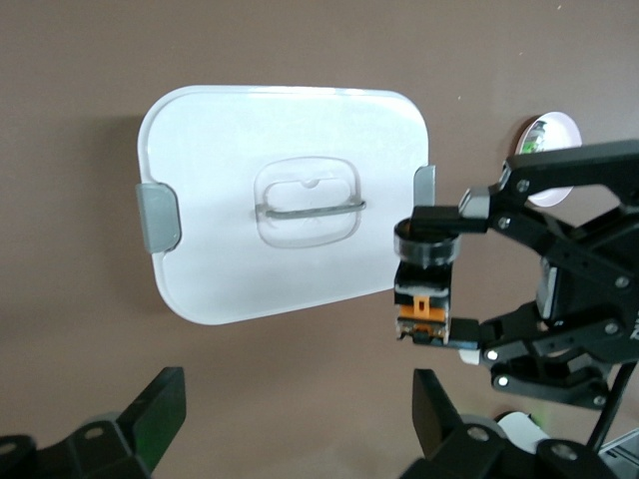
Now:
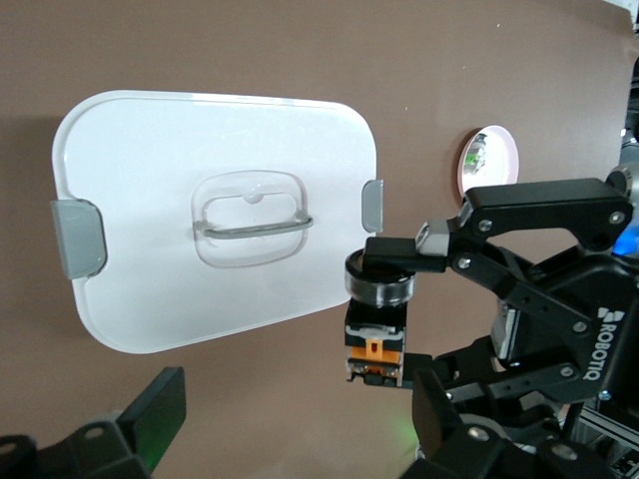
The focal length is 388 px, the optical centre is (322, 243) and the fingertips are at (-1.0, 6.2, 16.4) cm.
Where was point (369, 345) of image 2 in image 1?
[416, 303]
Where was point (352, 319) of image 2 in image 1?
[401, 278]
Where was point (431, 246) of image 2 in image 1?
[473, 209]
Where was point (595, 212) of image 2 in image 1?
[632, 168]
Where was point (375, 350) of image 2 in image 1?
[423, 308]
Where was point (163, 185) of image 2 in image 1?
[229, 170]
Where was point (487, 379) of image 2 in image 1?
[531, 337]
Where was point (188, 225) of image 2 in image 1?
[251, 207]
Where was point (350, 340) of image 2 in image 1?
[399, 299]
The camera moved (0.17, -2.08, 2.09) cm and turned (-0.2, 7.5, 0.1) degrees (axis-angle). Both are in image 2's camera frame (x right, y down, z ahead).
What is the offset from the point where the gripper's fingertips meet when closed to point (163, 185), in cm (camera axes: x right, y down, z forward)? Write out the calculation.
Match in image 1: (229, 170)
Lens distortion: small
Without the rotation = (229, 170) rotated by (0.2, -7.5, -0.1) degrees = (173, 166)
Shift in y = 166 − 185 = -19 px
Pixels from centre = 166 − 243 = -77 px
Depth = (focal length × move down − pixels from centre × move ahead) / shift = (388 × (-2.08) − (-77) × 2.09) / (-19) = (-807.04 − (-160.93)) / (-19) = -646.11 / (-19) = 34.0 cm
Right of the camera ≈ -14.1 cm
Down from the camera ≈ -5.2 cm
Offset = (right, down, depth) − fingertips = (-14.1, -5.2, 34.0) − (-1.0, 6.2, 16.4) = (-13.1, -11.4, 17.6) cm
Is that point where the fingertips would close? no
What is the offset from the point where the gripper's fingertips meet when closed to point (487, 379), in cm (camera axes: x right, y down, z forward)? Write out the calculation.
Match in image 1: (531, 337)
Lens distortion: small
Without the rotation = (531, 337) rotated by (0.2, -7.5, -0.1) degrees = (469, 330)
Shift in y = 330 − 379 = -49 px
Pixels from centre = 330 − 243 = 87 px
Depth = (focal length × move down − pixels from centre × move ahead) / shift = (388 × (-2.08) − 87 × 2.09) / (-49) = (-807.04 − 181.83) / (-49) = -988.87 / (-49) = 20.2 cm
Right of the camera = (x − centre x) × depth / focal length = (487 − 322) × 20.2 / 388 = 8.6 cm
Down from the camera = (y − centre y) × depth / focal length = (379 − 243) × 20.2 / 388 = 7.1 cm
Offset = (right, down, depth) − fingertips = (8.6, 7.1, 20.2) − (-1.0, 6.2, 16.4) = (9.6, 0.9, 3.8) cm
Is that point where the fingertips would close? no
